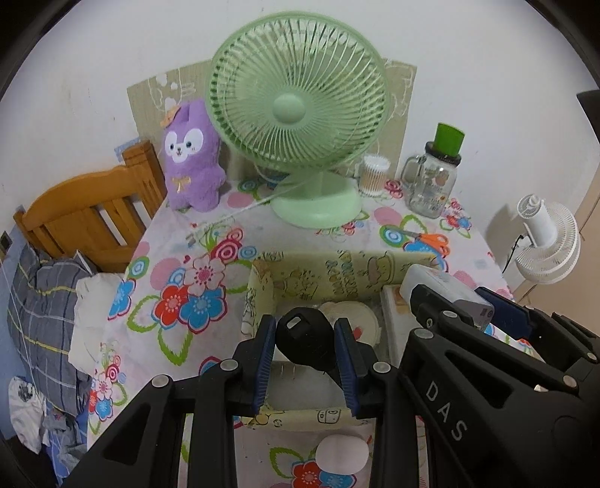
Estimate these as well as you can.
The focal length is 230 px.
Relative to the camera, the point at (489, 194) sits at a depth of 51 centimetres.
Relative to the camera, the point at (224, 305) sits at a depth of 29 centimetres.
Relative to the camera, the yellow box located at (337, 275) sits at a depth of 24 centimetres.
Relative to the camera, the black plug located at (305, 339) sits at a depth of 11 centimetres.
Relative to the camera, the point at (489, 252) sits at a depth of 35 centimetres.
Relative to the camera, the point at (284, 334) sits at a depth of 12 centimetres.
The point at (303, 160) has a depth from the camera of 26 centimetres.
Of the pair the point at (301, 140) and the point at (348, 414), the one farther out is the point at (301, 140).
